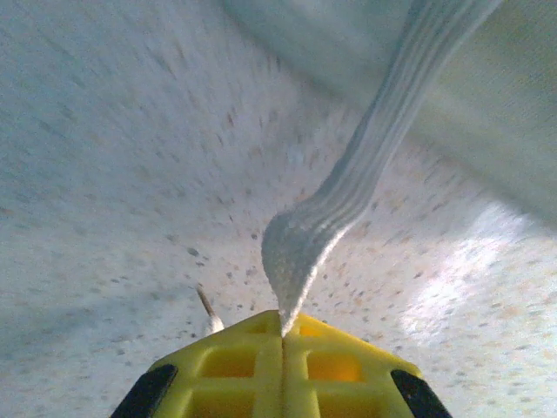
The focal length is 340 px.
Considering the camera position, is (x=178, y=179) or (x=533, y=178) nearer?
(x=533, y=178)

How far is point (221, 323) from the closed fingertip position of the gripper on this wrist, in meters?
0.08

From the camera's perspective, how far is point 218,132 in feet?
0.49

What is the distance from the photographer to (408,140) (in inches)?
5.68

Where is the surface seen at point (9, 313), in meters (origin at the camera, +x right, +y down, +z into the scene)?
(-0.134, 0.052, 0.167)

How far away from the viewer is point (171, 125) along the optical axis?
150 mm

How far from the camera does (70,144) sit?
0.504ft

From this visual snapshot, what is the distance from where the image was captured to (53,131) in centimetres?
15.3

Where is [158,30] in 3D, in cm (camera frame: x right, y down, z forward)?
(-5.1, -7.7, 14.4)

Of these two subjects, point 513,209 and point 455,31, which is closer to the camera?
point 455,31

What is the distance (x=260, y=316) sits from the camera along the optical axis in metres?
0.09

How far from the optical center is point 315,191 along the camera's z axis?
0.488 ft

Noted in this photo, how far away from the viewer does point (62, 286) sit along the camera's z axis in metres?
0.16

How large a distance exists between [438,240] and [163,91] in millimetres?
138

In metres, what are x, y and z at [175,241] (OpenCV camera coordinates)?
(-0.048, 0.015, 0.157)

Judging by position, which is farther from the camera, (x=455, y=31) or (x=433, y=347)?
(x=433, y=347)

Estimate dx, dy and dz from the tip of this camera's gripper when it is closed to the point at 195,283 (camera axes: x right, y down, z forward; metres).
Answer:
(-0.040, 0.001, 0.066)

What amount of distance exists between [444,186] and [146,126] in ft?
0.44

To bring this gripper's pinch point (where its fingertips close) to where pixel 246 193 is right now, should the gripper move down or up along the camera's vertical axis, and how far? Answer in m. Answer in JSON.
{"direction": "up", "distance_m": 0.041}

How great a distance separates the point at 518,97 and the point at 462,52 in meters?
0.02

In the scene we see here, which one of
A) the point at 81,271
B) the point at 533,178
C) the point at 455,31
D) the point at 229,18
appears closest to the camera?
the point at 455,31

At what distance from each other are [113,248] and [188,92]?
8.0 centimetres

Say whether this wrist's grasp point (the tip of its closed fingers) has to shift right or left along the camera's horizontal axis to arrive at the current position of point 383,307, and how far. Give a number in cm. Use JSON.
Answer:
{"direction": "right", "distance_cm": 4.7}

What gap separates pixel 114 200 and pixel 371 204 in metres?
0.12

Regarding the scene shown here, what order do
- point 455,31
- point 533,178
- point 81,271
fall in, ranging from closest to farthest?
1. point 455,31
2. point 533,178
3. point 81,271

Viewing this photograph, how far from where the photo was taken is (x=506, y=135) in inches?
3.98

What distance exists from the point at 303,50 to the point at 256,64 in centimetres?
3.1
